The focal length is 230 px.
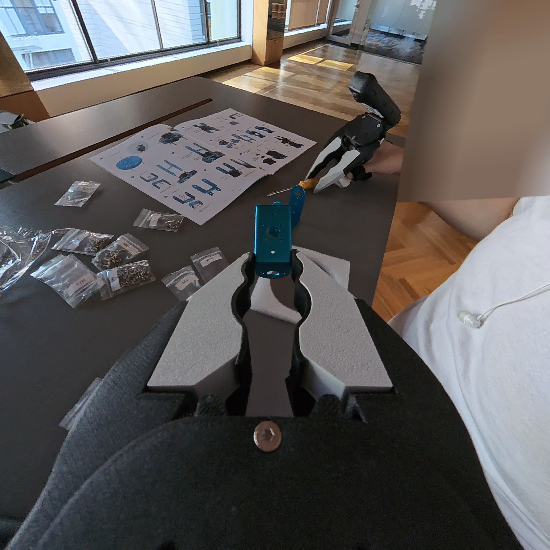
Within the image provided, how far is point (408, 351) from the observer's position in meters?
0.07

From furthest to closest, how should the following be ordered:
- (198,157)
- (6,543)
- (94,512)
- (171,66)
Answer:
(171,66) → (198,157) → (6,543) → (94,512)

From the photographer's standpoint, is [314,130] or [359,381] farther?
[314,130]

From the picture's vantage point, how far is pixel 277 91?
4.21 meters

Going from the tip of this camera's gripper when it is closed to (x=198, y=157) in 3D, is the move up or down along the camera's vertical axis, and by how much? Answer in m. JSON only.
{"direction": "up", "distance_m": 0.219}

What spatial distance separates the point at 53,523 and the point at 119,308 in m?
0.26

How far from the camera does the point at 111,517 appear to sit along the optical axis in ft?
0.13

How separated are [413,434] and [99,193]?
0.49 m

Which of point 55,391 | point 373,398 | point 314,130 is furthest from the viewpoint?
point 314,130

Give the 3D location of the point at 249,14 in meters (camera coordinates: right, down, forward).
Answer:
(-0.514, -5.291, 4.681)

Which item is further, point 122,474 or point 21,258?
point 21,258

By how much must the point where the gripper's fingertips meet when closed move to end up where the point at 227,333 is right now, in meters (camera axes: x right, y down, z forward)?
(-0.016, 0.035, -0.073)

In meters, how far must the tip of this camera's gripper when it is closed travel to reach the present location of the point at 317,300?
0.07

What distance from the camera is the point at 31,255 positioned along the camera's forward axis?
0.29m

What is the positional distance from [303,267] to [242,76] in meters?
5.84

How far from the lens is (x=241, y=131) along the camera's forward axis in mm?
583

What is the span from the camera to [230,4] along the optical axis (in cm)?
445.9

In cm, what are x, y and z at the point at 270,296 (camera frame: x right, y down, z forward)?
(-0.5, 2.6, 28.7)

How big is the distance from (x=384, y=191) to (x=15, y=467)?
2.040 ft

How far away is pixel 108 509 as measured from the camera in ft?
0.13

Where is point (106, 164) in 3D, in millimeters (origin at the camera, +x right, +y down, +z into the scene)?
(-313, -206, 429)

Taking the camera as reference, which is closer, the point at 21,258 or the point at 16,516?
the point at 16,516

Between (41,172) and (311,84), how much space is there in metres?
5.78

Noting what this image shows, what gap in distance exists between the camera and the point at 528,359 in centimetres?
17.3

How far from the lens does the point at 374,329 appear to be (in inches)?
3.18

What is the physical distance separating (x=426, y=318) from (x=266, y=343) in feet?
0.65

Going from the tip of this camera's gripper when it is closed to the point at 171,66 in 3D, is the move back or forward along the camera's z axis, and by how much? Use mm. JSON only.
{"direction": "forward", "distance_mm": 3388}
